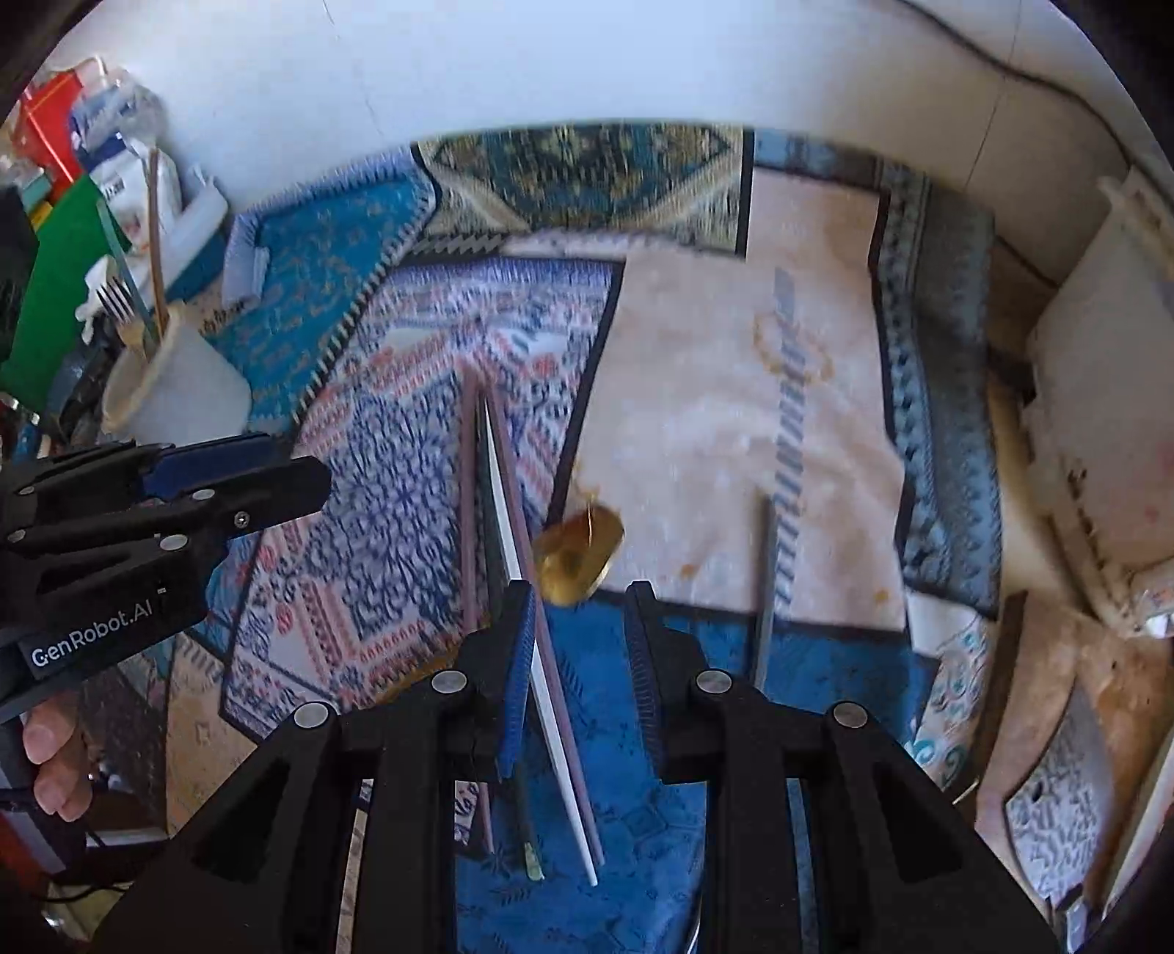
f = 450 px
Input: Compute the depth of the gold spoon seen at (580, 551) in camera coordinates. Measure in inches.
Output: Close to 7.3 in.
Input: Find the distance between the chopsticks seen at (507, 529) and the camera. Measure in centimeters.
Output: Estimated at 20.0 cm.
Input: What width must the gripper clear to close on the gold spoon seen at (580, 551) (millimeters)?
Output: Looks like 34 mm.
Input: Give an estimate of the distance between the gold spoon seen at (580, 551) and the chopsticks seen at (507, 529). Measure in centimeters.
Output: About 3.7 cm apart.
